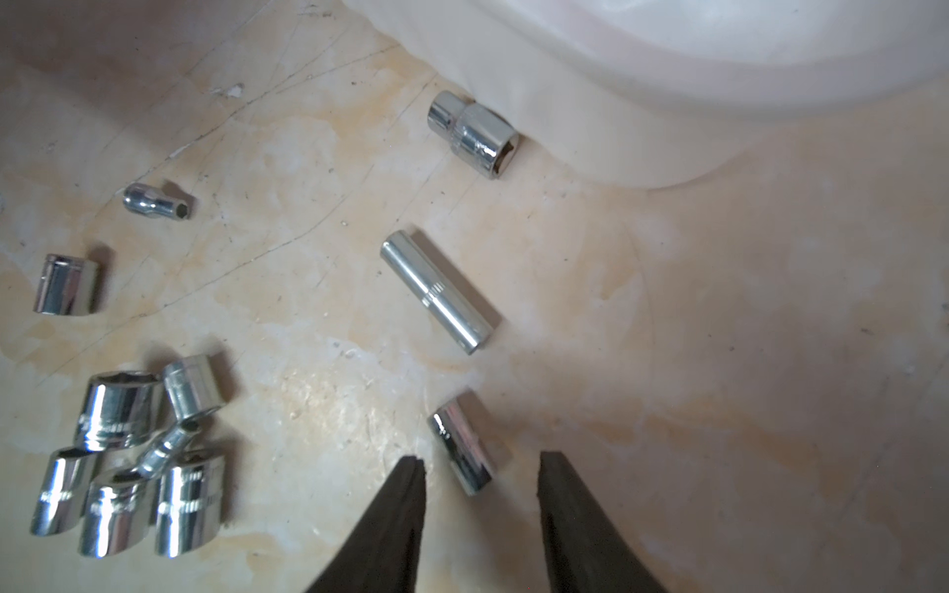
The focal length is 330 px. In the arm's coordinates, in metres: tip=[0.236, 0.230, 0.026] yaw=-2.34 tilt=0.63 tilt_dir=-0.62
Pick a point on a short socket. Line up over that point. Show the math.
Short socket: pixel (464, 445)
Spot straight below the gripper: (481, 467)
Gap right in the picture ~ -0.006 m
Gap up in the picture ~ 0.006 m
Picture right, in the arm's axes = (cos(yaw), sin(yaw)) = (cos(-2.34), sin(-2.34)) = (-0.696, -0.718)
Picture up, in the arm's axes = (-sin(yaw), cos(yaw)) = (0.718, -0.696)
Move = gap right * picture right + gap up * picture up = -0.006 * (-0.696, -0.718) + 0.006 * (0.718, -0.696) = (0.008, 0.000) m
New position = tip + move = (0.236, 0.230) + (0.008, 0.000) = (0.244, 0.230) m
Length of the move = sqrt(0.008**2 + 0.000**2) = 0.008 m
Lined up before the move (within 0.02 m)? 0.008 < 0.02, so yes
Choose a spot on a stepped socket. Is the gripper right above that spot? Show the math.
Stepped socket: pixel (472, 133)
Spot straight below the gripper: (481, 467)
Gap right in the picture ~ -0.002 m
Gap up in the picture ~ 0.100 m
Picture right, in the arm's axes = (cos(yaw), sin(yaw)) = (cos(-2.34), sin(-2.34)) = (-0.696, -0.718)
Picture up, in the arm's axes = (-sin(yaw), cos(yaw)) = (0.718, -0.696)
Move = gap right * picture right + gap up * picture up = -0.002 * (-0.696, -0.718) + 0.100 * (0.718, -0.696) = (0.073, -0.068) m
New position = tip + move = (0.236, 0.230) + (0.073, -0.068) = (0.309, 0.162) m
Length of the move = sqrt(0.073**2 + (-0.068)**2) = 0.100 m
Lined up (within 0.02 m)? 0.100 >= 0.02, so no
